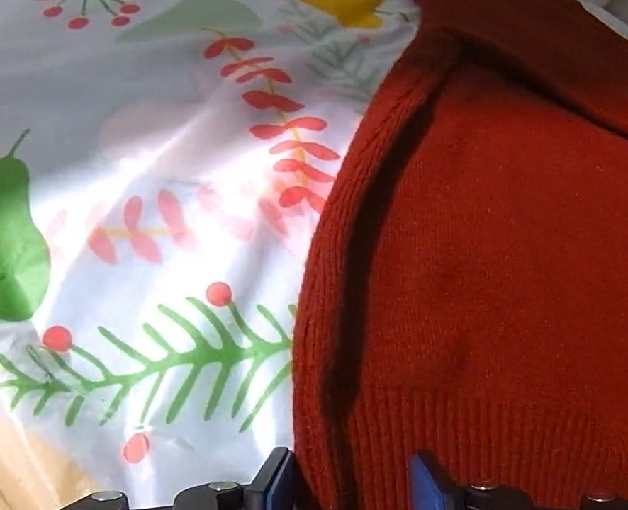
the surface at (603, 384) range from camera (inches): 7.6
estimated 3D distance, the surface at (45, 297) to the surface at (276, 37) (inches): 7.5
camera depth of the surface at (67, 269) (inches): 6.9
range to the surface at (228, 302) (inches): 7.1
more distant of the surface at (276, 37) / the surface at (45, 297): surface at (276, 37)
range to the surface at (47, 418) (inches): 5.7
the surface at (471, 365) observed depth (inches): 7.2
